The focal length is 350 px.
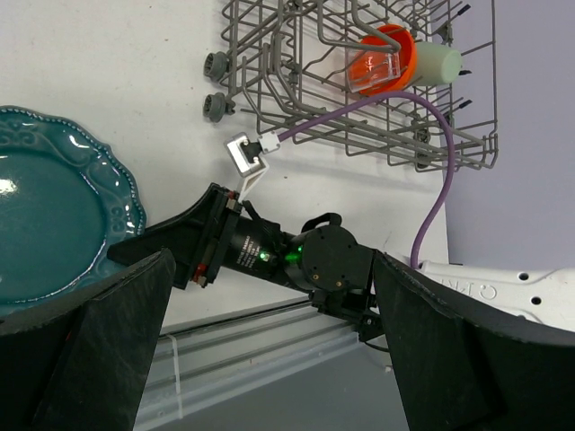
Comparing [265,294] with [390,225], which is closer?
[265,294]

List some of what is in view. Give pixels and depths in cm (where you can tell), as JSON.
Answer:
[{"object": "white connector", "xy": [269, 142], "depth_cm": 34.9}, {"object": "purple cable", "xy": [448, 171]}]

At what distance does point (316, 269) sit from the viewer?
11.60 inches

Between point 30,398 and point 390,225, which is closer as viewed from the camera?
point 30,398

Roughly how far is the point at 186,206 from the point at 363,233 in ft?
1.065

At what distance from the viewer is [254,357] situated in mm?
461

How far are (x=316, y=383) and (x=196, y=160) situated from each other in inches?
14.50

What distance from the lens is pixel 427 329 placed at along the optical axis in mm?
94

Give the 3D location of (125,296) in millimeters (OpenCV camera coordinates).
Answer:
(-48, 24, 105)

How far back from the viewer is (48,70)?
33.6 centimetres

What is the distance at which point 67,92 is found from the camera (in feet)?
1.135

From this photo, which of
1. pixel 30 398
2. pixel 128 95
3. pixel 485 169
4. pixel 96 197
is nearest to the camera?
pixel 30 398

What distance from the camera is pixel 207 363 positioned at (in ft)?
1.379

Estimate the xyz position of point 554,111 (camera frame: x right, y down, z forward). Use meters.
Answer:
(0.520, -0.205, 0.673)

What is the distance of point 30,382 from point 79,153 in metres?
0.321

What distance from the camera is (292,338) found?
503 millimetres

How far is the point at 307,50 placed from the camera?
546 mm

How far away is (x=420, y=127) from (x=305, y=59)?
0.895 feet
